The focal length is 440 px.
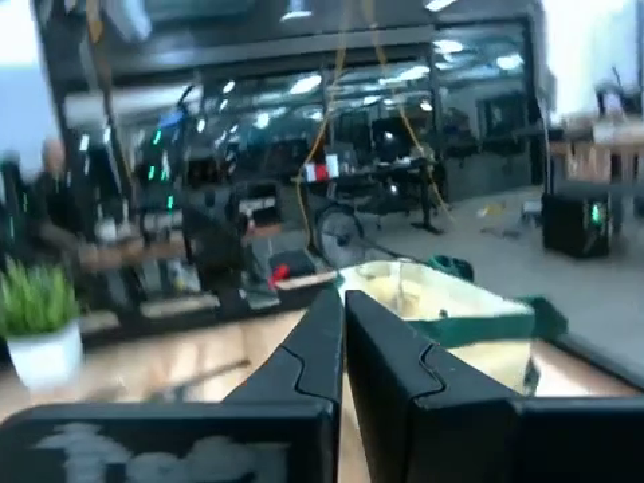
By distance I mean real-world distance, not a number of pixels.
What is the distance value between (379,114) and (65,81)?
275.8 centimetres

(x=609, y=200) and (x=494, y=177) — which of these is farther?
(x=494, y=177)

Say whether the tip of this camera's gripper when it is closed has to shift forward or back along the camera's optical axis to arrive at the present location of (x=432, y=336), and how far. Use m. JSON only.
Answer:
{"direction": "forward", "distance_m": 0.165}

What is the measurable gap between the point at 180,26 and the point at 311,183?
180.3 centimetres

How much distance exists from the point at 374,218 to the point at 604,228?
6.506 feet

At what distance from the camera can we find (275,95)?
401.9 cm

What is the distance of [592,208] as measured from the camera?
326.6 centimetres

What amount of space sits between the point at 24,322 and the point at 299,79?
386.3cm

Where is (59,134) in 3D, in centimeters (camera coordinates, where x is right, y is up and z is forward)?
(-182.8, 74.4, 296.4)

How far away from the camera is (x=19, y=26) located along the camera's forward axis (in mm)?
2816

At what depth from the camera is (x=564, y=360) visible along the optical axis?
1.600 ft

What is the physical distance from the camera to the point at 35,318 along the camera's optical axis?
0.559 meters

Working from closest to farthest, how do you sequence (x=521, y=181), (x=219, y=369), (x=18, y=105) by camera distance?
(x=219, y=369) < (x=18, y=105) < (x=521, y=181)

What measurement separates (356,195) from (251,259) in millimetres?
3699

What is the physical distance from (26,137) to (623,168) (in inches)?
174.67

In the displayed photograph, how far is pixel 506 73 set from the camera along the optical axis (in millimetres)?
4614

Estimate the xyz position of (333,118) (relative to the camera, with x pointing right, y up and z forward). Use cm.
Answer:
(10.9, 118.1, 419.8)

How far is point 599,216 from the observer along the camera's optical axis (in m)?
3.288

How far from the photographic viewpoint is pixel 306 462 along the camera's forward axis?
3.5 cm

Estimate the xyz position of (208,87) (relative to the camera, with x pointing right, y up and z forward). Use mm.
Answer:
(-1015, 1377, 3866)

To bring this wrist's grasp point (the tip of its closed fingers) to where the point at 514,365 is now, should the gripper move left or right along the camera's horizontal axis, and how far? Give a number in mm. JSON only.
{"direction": "right", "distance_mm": 120}

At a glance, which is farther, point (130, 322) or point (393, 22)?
point (393, 22)

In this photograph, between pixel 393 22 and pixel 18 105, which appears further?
pixel 393 22

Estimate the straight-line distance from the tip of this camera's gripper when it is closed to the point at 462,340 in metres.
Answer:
0.192

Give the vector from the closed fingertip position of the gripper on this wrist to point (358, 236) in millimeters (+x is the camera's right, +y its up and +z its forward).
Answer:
(313, 60, 3723)

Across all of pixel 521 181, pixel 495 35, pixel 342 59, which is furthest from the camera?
pixel 521 181

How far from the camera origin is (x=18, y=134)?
278.6 cm
